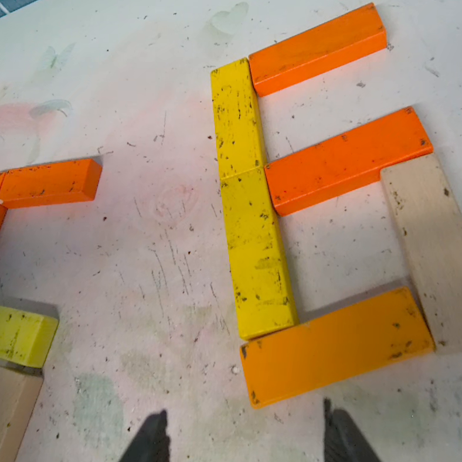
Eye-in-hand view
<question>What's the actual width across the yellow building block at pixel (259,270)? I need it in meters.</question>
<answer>0.031 meters</answer>
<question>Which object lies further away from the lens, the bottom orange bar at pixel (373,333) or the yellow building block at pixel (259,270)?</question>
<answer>the yellow building block</answer>
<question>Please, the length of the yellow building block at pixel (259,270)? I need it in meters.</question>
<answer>0.090 meters</answer>
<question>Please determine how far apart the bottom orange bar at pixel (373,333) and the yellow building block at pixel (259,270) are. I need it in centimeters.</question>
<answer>6.3 centimeters</answer>
